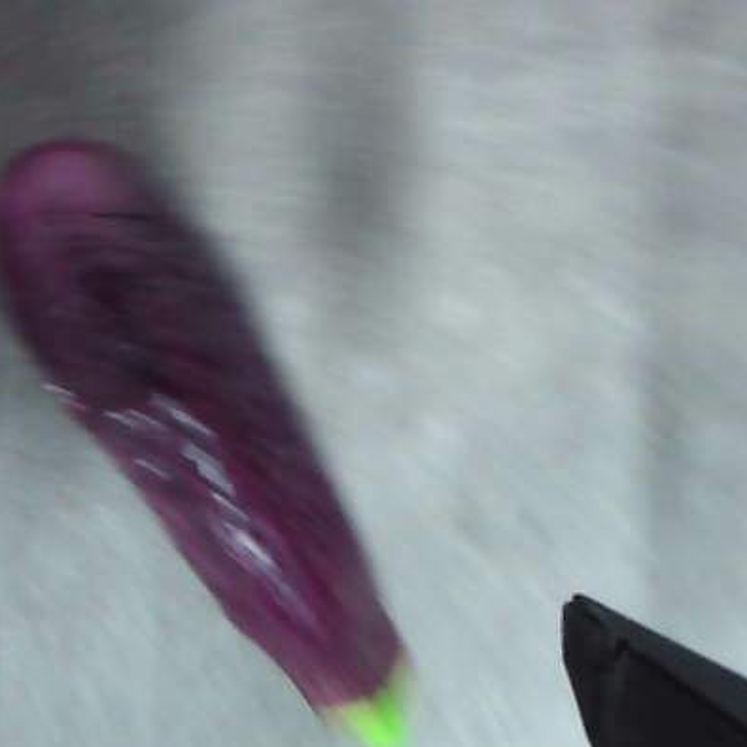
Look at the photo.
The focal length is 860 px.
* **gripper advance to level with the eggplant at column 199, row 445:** 5.4 centimeters
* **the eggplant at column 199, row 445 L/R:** Left
